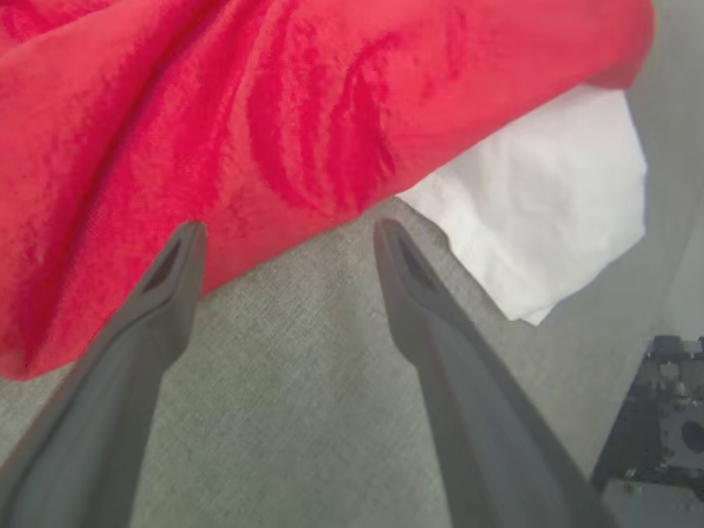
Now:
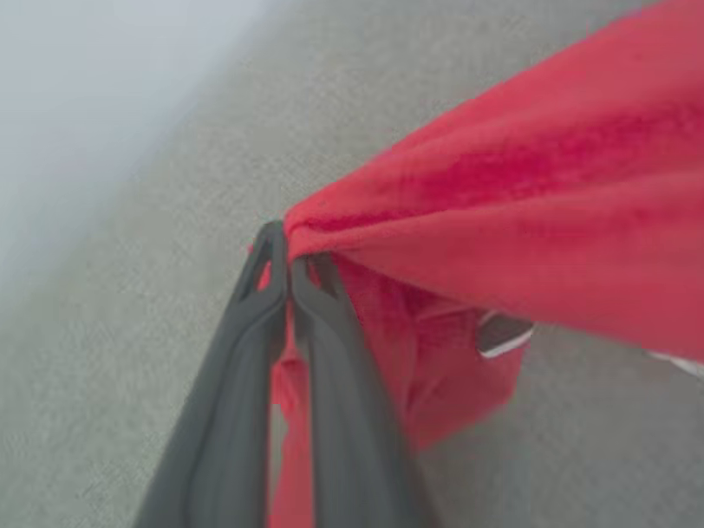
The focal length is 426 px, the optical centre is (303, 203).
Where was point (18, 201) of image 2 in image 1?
out of view
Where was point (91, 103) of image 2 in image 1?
out of view
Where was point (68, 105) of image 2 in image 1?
out of view
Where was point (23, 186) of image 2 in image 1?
out of view
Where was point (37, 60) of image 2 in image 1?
out of view
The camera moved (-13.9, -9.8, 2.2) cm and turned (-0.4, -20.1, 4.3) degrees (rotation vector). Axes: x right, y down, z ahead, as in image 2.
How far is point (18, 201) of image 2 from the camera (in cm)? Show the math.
In image 1: out of view, so can't triangulate
Estimated depth ≈ 39.9 cm
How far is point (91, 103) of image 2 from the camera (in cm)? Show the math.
In image 1: out of view, so can't triangulate
Estimated depth ≈ 40.0 cm
